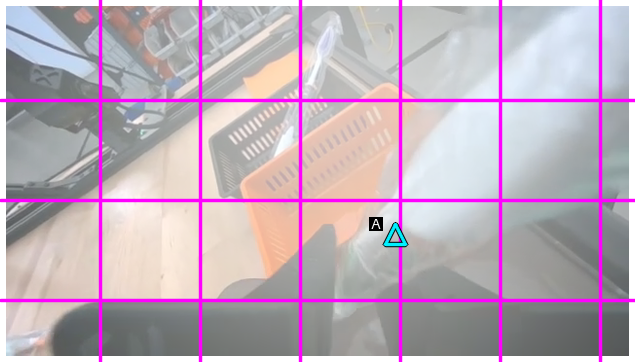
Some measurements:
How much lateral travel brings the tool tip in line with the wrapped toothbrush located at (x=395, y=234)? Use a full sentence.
Lining my fingers up with the wrapped toothbrush located at (x=395, y=234) takes a sideways move of 7 mm to the right.
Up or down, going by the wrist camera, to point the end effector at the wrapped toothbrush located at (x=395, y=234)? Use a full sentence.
To point straight at the wrapped toothbrush located at (x=395, y=234), the robot's hand shifts in its camera picture up.
